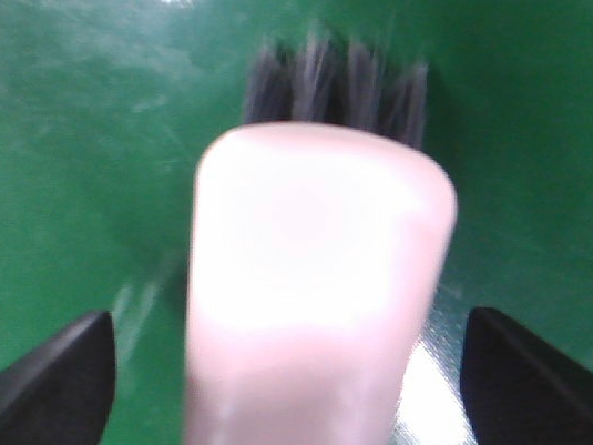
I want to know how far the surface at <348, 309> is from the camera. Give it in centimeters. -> Approx. 9.3 cm.
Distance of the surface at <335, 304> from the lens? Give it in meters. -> Approx. 0.092 m.
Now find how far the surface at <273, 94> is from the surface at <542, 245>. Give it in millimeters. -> Approx. 82 mm.
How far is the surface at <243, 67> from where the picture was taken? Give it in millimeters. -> Approx. 130 mm.
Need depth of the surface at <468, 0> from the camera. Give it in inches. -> Approx. 4.8 in.
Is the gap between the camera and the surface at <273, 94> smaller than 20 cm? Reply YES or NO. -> YES.
